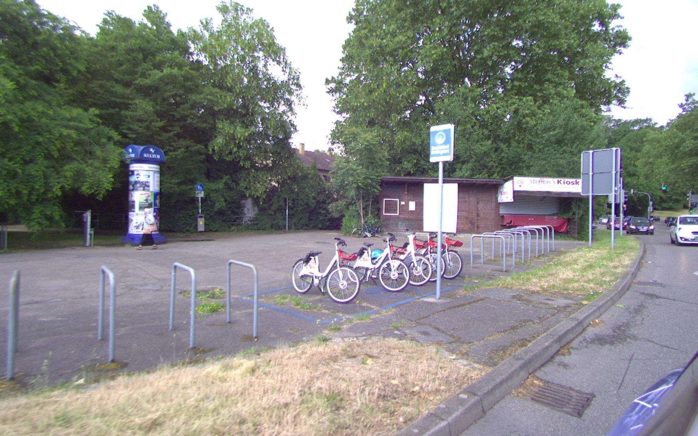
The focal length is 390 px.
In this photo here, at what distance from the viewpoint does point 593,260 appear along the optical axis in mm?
10864

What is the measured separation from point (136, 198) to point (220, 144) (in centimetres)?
507

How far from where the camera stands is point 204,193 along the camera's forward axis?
2118 cm

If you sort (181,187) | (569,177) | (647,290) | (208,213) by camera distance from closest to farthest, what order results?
(647,290), (569,177), (181,187), (208,213)

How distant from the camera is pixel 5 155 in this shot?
42.7ft

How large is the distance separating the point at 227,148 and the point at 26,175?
347 inches

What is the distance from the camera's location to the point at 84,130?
1613cm

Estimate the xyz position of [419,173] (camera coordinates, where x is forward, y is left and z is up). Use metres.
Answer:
(21.17, -3.75, 2.29)

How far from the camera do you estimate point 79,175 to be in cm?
1481

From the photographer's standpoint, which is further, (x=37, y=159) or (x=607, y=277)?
(x=37, y=159)

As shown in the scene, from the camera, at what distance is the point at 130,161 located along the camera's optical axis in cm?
1602

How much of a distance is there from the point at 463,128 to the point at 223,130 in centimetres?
1383

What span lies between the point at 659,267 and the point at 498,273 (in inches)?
184

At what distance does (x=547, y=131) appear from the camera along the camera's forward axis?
72.0 feet

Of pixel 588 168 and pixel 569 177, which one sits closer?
pixel 588 168

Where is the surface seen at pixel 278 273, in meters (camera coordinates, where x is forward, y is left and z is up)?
(9.83, 1.78, -1.34)

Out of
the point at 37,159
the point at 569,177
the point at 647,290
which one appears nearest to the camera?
the point at 647,290

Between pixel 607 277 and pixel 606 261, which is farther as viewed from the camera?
pixel 606 261

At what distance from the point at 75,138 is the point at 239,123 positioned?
7751 millimetres

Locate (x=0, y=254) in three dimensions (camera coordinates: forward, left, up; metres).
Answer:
(11.88, 10.96, -1.11)

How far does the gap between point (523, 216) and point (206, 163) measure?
20.1 meters

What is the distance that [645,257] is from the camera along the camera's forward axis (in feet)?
41.4

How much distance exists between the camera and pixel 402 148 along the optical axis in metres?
21.0
